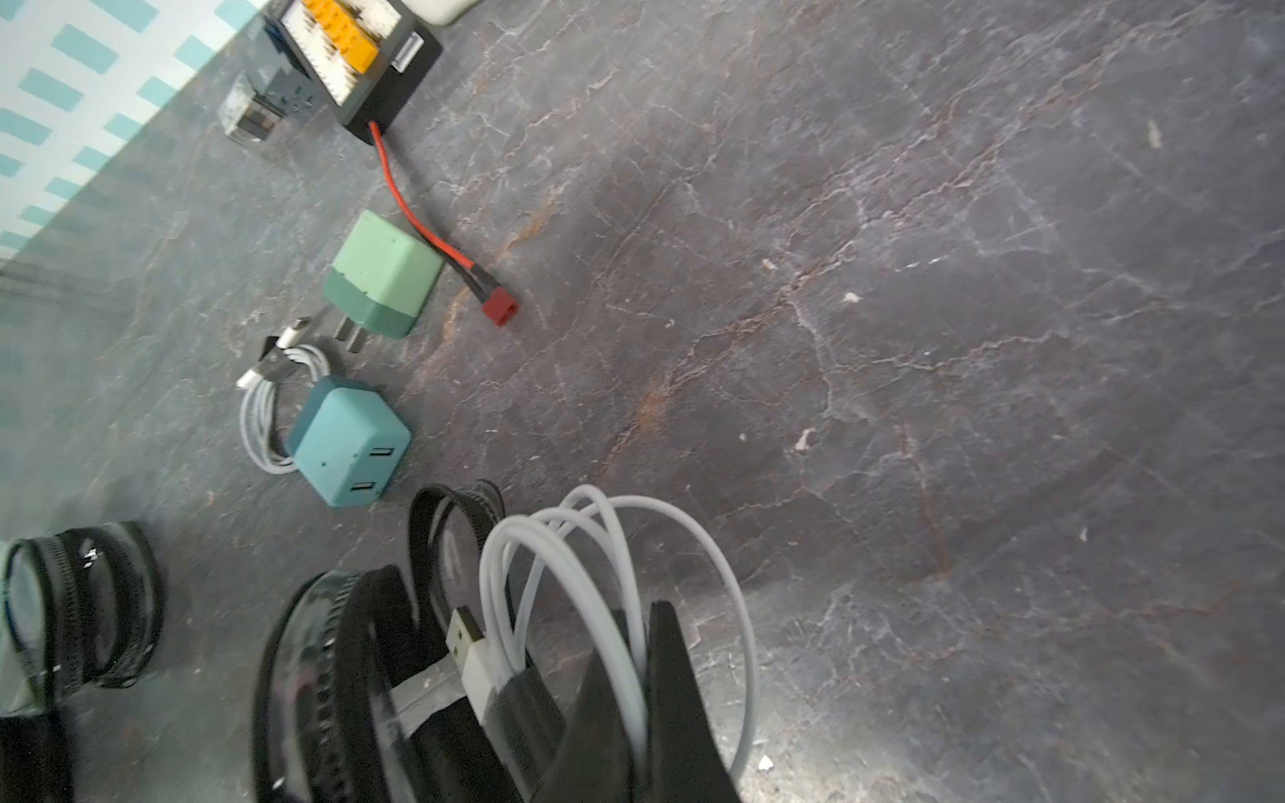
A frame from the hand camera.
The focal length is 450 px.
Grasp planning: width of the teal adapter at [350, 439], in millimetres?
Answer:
48 millimetres.
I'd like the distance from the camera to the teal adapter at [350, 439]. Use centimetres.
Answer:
19.8 centimetres.
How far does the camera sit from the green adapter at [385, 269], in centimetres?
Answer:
20.5 centimetres.
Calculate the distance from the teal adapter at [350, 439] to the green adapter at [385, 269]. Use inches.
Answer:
2.9 inches.
